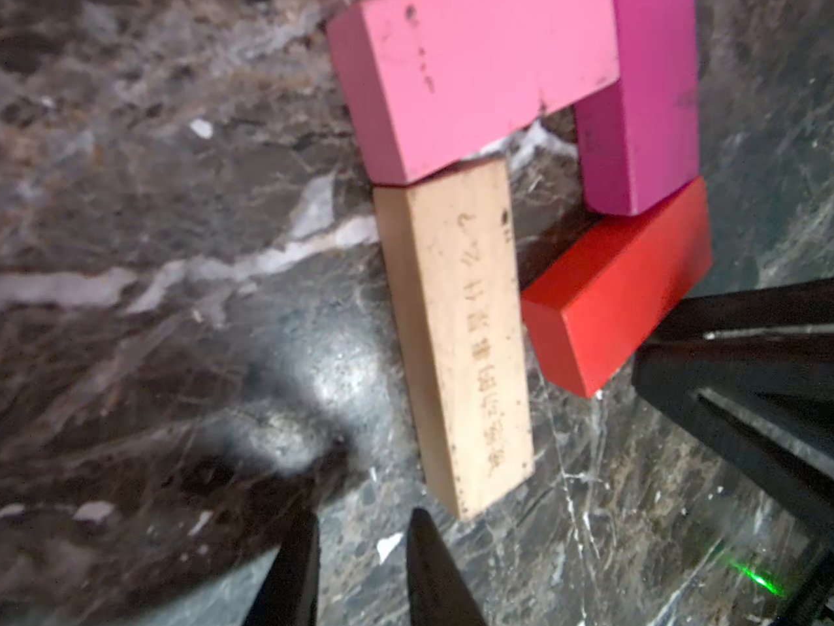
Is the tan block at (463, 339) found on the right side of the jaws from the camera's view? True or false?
True.
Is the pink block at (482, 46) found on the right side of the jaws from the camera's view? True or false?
True.
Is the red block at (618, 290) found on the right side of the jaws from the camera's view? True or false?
True.
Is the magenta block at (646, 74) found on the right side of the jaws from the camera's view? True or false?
True.
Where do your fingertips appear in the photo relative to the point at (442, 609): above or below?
Above.
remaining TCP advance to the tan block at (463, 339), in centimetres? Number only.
1.6
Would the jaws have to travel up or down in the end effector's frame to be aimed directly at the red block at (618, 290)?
up
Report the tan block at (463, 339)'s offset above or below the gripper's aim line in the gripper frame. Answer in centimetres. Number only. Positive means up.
3.6
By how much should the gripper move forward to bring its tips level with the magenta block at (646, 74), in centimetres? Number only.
5.1
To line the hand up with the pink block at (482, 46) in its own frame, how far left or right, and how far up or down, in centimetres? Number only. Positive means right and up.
2.3, 8.8
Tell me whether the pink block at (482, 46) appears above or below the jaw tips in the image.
Above.
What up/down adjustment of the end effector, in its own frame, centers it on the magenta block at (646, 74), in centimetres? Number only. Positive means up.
8.3
